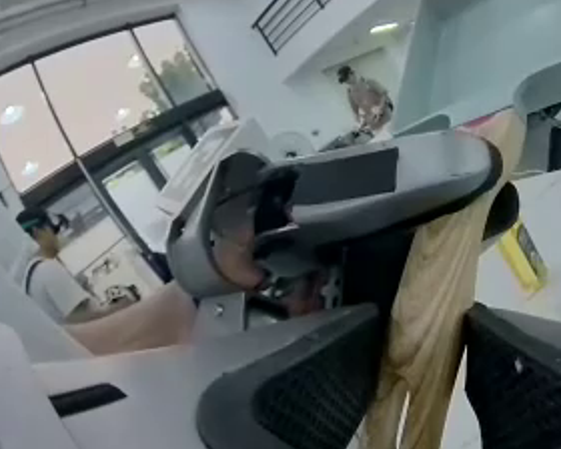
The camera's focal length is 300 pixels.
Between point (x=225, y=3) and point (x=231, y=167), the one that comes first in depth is point (x=231, y=167).
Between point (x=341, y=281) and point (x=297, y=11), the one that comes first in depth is point (x=341, y=281).
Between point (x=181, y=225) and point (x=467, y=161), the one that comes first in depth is point (x=467, y=161).
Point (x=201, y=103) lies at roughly 510.3 centimetres from the camera.
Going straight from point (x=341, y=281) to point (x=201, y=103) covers 550.8 centimetres.
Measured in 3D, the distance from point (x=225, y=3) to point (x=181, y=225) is 678.3 centimetres.
